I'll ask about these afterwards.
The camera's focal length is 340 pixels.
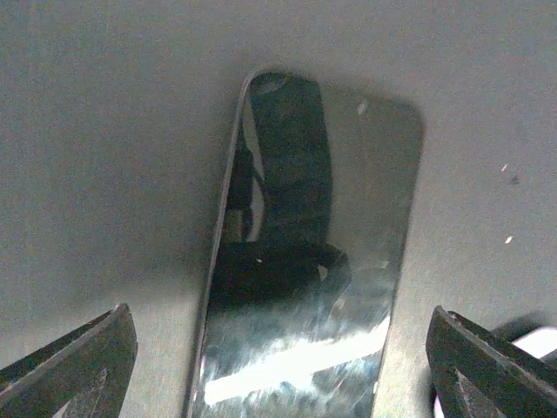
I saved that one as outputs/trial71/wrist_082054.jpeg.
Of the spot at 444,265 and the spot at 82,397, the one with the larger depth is the spot at 444,265.
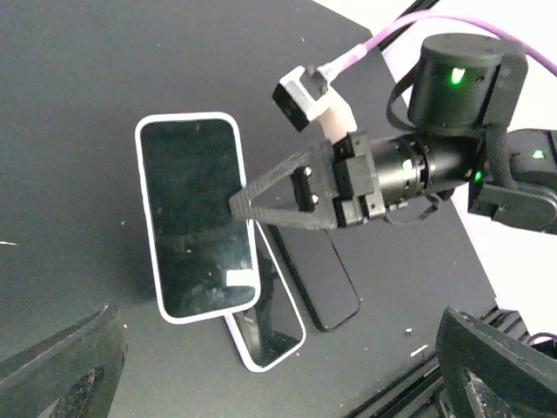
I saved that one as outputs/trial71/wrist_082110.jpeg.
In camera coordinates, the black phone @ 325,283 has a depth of 408 mm.
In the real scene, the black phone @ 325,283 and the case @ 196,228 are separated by 208 mm, point to point.
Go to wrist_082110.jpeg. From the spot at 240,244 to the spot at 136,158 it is 146 mm.
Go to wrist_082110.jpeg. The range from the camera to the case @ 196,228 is 250 mm.
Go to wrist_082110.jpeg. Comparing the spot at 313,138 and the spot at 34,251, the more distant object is the spot at 313,138.
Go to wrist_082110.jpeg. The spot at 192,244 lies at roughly 249 mm from the camera.
